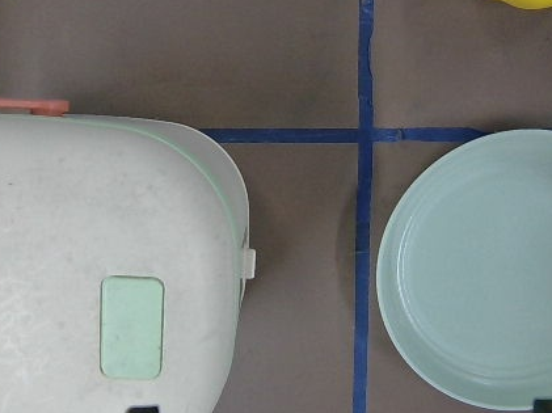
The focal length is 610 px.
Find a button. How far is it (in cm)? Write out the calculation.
Pixel: (133, 300)
Edge pixels: (132, 277), (132, 378)
Apparent size = 378 - 277 = 101 px
Physical size ≈ 4.4 cm
Depth = focal length * physical size / apparent size = 610 * 4.4 / 101 = 26.6 cm
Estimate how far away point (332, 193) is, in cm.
43.5
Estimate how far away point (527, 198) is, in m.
0.428
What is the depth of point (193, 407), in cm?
26.9
